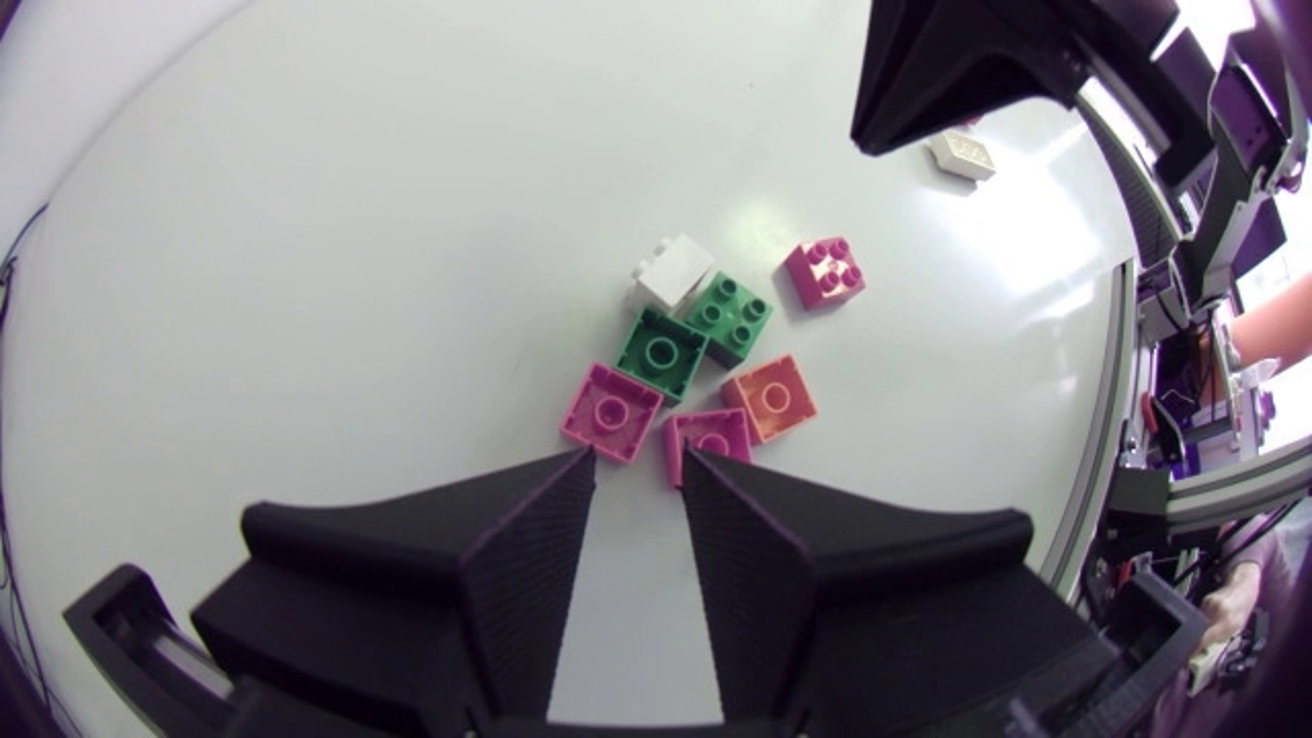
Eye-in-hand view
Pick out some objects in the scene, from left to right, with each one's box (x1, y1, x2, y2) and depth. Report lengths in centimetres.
1. pink toy brick: [560, 363, 662, 463], 18.7 cm
2. green toy brick: [615, 308, 709, 406], 20.0 cm
3. white toy brick: [625, 236, 713, 316], 19.3 cm
4. pink toy brick: [662, 408, 750, 490], 19.0 cm
5. green toy brick: [687, 273, 773, 369], 20.5 cm
6. pink toy brick: [722, 355, 816, 445], 19.9 cm
7. pink toy brick: [785, 238, 865, 312], 22.0 cm
8. white toy brick: [929, 129, 996, 180], 28.1 cm

